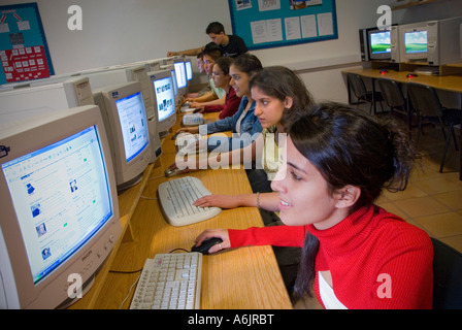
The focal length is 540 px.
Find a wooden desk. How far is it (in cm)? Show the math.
Position in the image: (218, 269)
Edge pixels: (131, 228), (279, 273)
Apparent size = √((279 - 131)² + (273 - 228)²) = 155 px
Real size ≈ 45.1 cm
Distance from the camera = focal length × real size / apparent size = 540 × 45.1 / 155 = 157.1 cm
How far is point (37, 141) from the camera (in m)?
1.200
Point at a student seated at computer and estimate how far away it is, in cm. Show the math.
Position in the image: (347, 213)
Edge pixels: (311, 110), (377, 306)
Apparent size = √((377 - 311)² + (306 - 110)²) = 207 px
Real size ≈ 51.8 cm
Distance from the camera = focal length × real size / apparent size = 540 × 51.8 / 207 = 135.1 cm
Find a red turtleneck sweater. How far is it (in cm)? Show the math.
Position in the image: (363, 258)
Edge pixels: (229, 231), (431, 276)
Apparent size = √((431 - 229)² + (276 - 231)²) = 207 px
Real size ≈ 50.2 cm
Distance from the camera = focal length × real size / apparent size = 540 × 50.2 / 207 = 131.0 cm
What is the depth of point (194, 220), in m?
1.815
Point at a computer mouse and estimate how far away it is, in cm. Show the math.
Position in the image: (206, 245)
Edge pixels: (191, 251), (221, 239)
Apparent size = √((221 - 191)² + (251 - 239)²) = 32 px
Real size ≈ 9.6 cm
Distance from the camera = focal length × real size / apparent size = 540 × 9.6 / 32 = 162.0 cm
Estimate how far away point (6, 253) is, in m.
1.091
